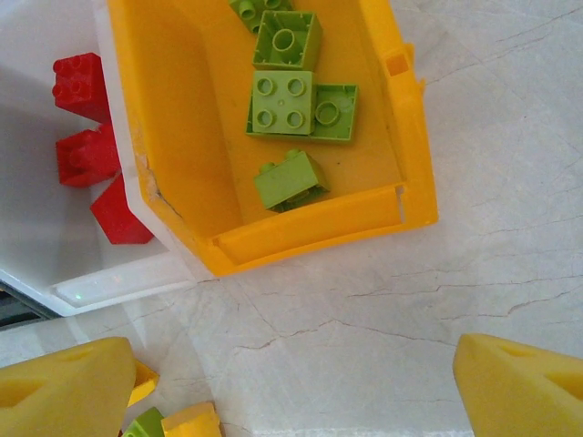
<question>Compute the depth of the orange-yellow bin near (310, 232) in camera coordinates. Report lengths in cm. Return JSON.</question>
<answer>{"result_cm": 17.4}</answer>
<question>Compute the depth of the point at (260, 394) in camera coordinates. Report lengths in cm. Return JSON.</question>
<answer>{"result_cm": 22.2}</answer>
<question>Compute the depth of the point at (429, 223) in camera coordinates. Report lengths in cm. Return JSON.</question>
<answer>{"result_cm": 16.5}</answer>
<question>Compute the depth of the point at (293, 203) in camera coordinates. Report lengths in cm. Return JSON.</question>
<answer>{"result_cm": 20.3}</answer>
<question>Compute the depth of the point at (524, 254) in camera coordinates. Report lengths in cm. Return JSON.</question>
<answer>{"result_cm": 17.9}</answer>
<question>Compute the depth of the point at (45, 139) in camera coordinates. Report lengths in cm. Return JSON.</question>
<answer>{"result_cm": 24.8}</answer>
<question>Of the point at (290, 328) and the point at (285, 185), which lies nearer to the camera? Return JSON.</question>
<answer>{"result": "point at (285, 185)"}</answer>
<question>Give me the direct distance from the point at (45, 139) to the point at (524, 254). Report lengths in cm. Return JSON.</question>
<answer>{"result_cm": 30.6}</answer>
